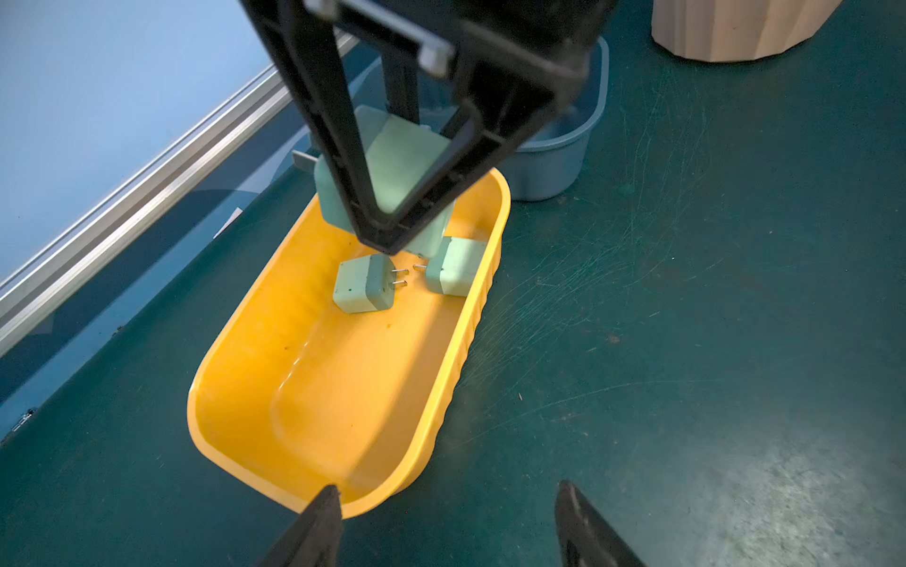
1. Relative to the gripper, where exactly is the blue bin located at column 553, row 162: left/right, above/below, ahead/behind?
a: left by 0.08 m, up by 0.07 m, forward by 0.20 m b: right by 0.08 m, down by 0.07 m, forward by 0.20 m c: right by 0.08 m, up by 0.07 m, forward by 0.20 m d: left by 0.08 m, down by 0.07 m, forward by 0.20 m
c
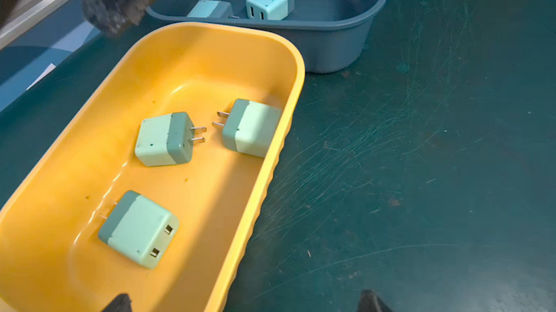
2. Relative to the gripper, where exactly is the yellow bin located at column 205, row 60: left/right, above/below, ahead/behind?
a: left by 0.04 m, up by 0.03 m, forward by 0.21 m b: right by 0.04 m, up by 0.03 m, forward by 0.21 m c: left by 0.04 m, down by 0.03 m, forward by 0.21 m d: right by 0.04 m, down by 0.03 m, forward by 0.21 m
a
